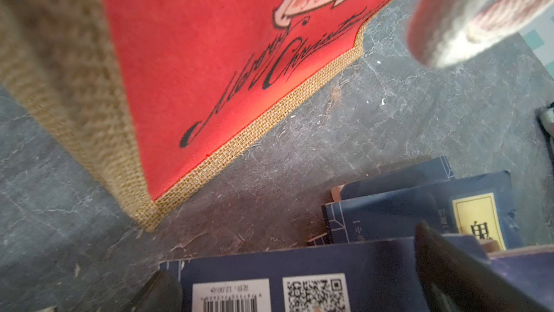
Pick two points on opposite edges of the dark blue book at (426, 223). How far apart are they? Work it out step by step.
Real span ≈ 11.5 cm
Edges: (331, 240), (514, 208)
Span in pixels = √((514 - 331)² + (240 - 208)²) = 186 px
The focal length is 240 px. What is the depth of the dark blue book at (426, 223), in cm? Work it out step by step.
Distance from the camera = focal length × real span / span in pixels = 240 × 11.5 / 186 = 14.8 cm
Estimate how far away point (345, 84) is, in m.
0.226
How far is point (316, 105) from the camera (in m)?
0.212
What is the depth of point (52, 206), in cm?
12.6
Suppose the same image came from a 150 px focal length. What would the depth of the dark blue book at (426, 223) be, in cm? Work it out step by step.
Distance from the camera = focal length × real span / span in pixels = 150 × 11.5 / 186 = 9.3 cm
